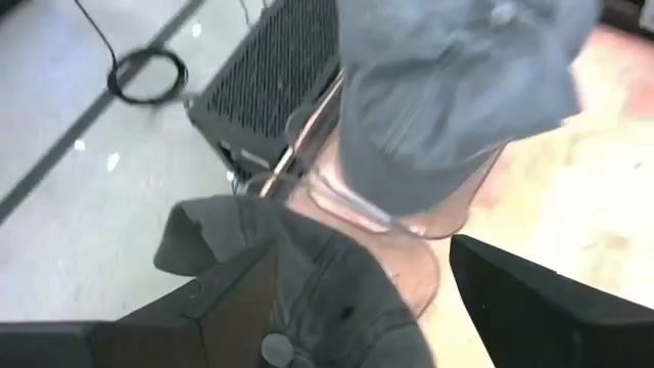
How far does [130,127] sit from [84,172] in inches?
9.83

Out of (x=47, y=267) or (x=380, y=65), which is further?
(x=47, y=267)

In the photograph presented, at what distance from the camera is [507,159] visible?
39.0 cm

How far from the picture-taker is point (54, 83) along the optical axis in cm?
149.1

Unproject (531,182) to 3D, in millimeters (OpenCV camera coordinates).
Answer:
(234, -6, 379)

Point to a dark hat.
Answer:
[306,286]

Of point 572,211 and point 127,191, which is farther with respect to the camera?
point 127,191

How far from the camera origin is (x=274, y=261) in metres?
0.102

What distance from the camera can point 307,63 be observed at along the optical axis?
78.6 cm

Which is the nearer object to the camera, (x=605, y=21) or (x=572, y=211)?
(x=572, y=211)

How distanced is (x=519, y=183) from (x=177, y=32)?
1709mm

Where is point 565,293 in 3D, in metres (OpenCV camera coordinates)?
(0.046, 0.021, 0.064)

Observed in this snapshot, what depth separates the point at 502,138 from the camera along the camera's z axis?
9.20 inches

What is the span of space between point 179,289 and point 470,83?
0.800 feet

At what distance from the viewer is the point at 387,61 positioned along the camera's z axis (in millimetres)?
242

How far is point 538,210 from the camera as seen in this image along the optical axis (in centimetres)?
36.8

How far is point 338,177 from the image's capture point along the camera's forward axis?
382 mm

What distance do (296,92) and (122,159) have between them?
95.6cm
